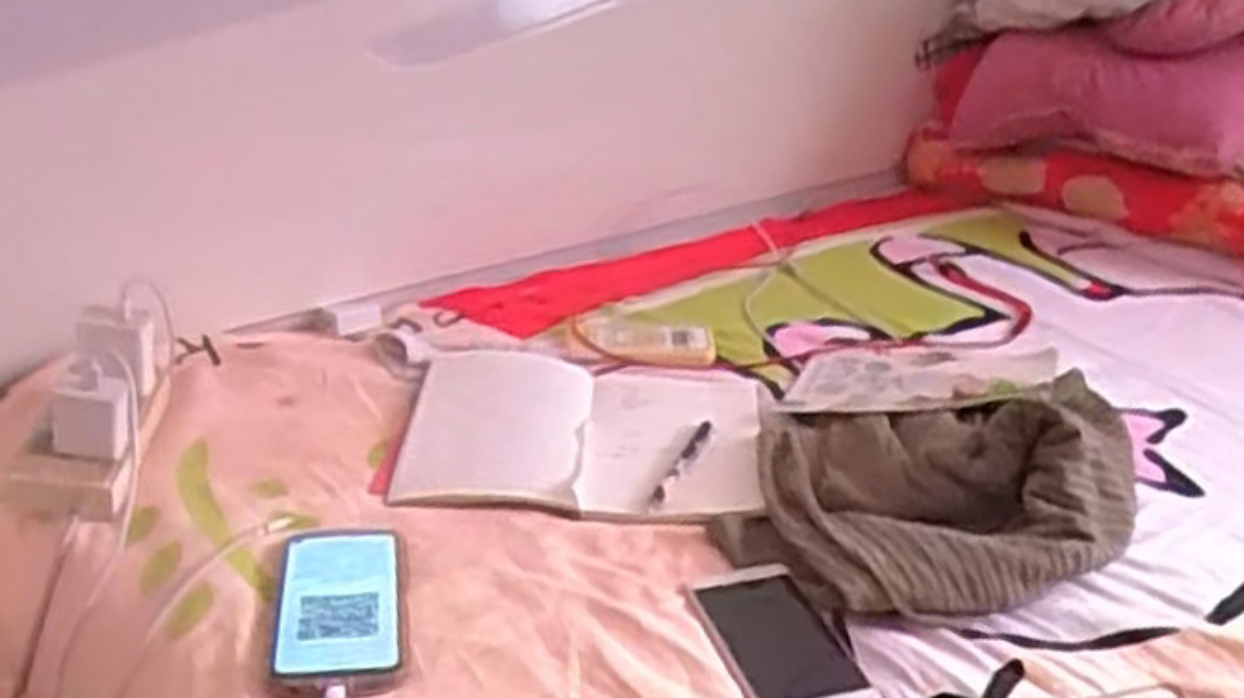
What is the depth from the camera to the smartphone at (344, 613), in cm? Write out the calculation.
Edges: (336, 530), (336, 678)
True size across the line of sight ≈ 9.2 cm
Apparent size = 678 − 530 = 148 px
Focal length ≈ 1300 px
Depth = focal length × true size ÷ apparent size = 1300 × 9.2 ÷ 148 = 80.8 cm
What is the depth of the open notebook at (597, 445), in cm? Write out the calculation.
Edges: (406, 426), (757, 450)
True size across the line of sight ≈ 27.7 cm
Apparent size = √((757 − 406)² + (450 − 426)²) = 352 px
Depth = focal length × true size ÷ apparent size = 1300 × 27.7 ÷ 352 = 102.3 cm
